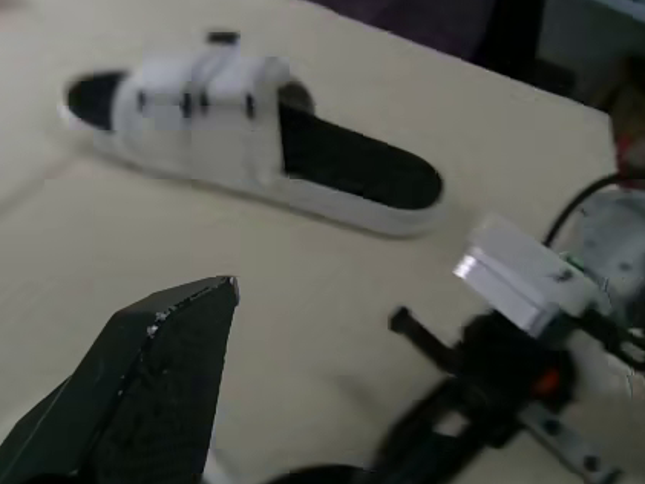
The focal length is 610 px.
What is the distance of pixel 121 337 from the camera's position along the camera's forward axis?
7.5 centimetres

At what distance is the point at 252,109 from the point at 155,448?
0.31 meters

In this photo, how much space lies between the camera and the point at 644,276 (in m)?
0.27

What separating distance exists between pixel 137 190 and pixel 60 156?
0.05 m

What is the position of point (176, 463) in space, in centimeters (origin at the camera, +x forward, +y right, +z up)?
(8.0, -1.9, -2.9)

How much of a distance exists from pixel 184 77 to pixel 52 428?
1.118 feet

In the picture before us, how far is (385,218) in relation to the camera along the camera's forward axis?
1.320ft

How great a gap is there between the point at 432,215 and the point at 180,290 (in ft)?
1.10

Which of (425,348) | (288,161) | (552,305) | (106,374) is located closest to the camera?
(106,374)

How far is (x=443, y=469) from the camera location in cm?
23.0

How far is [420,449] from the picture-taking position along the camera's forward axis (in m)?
0.23

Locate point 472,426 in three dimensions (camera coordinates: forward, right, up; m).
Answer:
(0.234, 0.060, -0.074)

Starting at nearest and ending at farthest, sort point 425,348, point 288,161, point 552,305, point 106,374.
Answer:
point 106,374 → point 552,305 → point 425,348 → point 288,161

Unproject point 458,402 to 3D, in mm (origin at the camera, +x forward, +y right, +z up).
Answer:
(238, 55, -65)

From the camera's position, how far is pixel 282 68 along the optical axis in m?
0.40

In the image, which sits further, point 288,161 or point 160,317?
point 288,161

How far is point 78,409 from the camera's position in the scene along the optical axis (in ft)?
0.21

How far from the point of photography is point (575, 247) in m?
0.29

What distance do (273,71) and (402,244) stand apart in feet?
0.46

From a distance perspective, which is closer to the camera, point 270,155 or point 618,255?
point 618,255

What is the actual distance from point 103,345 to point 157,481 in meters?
0.02

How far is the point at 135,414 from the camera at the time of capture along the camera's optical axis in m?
0.07

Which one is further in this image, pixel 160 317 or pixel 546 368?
pixel 546 368
